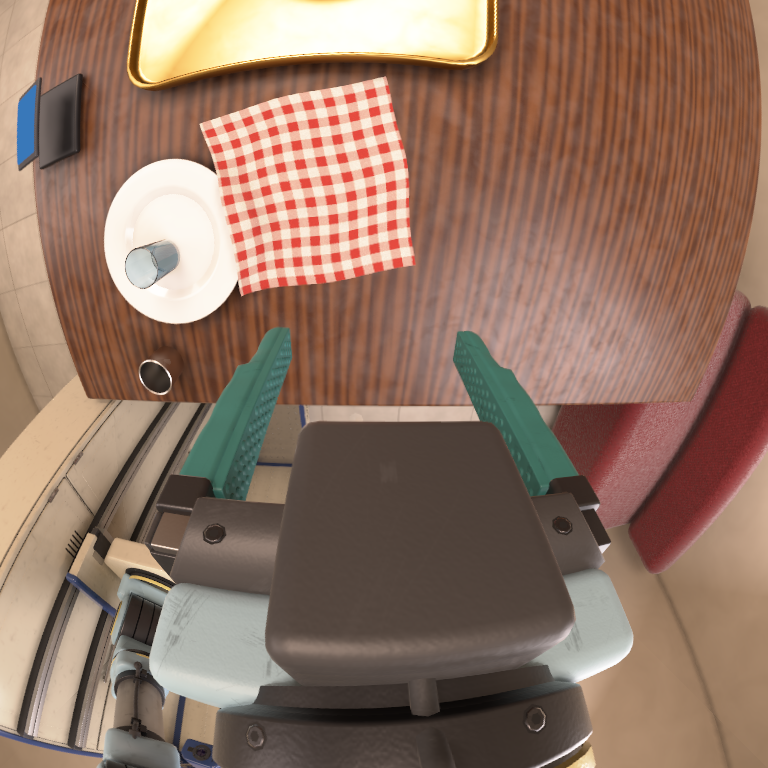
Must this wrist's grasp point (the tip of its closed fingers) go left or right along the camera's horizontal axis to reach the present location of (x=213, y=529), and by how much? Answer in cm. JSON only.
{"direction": "left", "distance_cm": 2.7}

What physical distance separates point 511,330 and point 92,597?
0.908 metres

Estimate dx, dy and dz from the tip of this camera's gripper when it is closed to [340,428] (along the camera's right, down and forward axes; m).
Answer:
(-0.001, 0.026, -0.118)

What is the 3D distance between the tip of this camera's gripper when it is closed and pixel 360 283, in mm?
347

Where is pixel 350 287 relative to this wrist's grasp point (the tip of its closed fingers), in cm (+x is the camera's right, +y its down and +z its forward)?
(-4.4, -12.2, 32.4)

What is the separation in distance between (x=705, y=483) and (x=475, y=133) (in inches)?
62.57

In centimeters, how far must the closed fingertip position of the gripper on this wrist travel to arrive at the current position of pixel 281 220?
36.1

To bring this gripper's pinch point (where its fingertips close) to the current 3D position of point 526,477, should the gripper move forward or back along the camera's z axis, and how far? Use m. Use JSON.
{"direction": "back", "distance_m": 0.078}

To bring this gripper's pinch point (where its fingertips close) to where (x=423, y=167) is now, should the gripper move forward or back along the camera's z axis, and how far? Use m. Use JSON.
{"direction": "forward", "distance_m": 0.233}

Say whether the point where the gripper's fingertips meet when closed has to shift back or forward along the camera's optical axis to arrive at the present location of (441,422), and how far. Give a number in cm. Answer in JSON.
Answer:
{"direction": "back", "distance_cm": 11.6}

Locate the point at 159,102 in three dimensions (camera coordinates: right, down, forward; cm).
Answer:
(-32.5, -40.8, 30.3)

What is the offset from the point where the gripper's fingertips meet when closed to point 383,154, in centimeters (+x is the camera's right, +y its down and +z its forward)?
(0.4, -28.5, 22.1)

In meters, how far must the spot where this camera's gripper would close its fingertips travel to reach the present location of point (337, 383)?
0.420

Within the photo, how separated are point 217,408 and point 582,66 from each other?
629mm

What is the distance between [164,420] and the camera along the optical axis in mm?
790

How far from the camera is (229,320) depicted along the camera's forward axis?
506mm

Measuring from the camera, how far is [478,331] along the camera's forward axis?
540 millimetres

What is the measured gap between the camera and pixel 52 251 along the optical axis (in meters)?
0.391

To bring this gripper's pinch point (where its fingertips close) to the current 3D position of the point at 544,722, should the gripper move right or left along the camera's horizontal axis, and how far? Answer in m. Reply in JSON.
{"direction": "right", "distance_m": 0.023}

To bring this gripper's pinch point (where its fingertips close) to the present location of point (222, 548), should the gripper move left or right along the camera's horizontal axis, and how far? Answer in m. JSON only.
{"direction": "left", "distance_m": 0.024}
